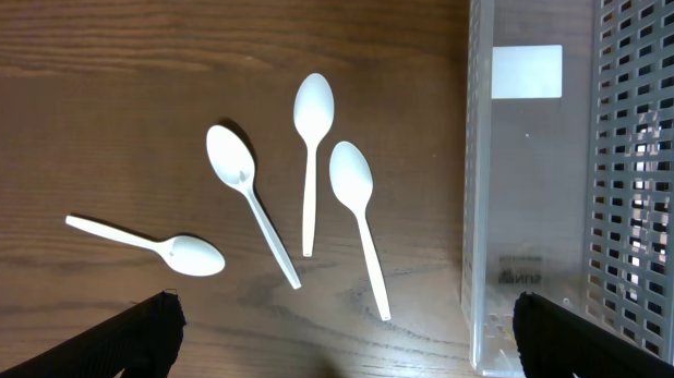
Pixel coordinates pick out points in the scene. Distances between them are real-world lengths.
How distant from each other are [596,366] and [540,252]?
0.279m

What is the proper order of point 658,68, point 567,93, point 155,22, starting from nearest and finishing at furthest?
point 658,68 → point 567,93 → point 155,22

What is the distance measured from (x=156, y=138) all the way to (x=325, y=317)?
0.779ft

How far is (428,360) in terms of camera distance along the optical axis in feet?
1.064

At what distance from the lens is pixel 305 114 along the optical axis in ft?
1.058

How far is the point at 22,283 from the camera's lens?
1.218ft

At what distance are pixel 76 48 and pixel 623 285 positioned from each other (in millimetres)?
525

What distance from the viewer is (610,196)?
10.86 inches

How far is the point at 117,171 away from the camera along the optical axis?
0.353 meters

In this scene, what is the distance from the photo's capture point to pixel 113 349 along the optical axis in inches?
2.86

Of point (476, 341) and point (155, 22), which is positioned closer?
point (476, 341)

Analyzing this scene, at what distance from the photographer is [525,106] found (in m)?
0.303

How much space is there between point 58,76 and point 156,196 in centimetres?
15.8

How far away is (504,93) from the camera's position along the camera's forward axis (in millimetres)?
305

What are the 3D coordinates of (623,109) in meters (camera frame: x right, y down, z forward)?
(0.219, -0.061, 0.264)

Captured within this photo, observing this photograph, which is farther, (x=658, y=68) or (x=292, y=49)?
(x=292, y=49)

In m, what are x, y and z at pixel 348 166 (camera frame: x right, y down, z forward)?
(0.011, -0.021, 0.324)
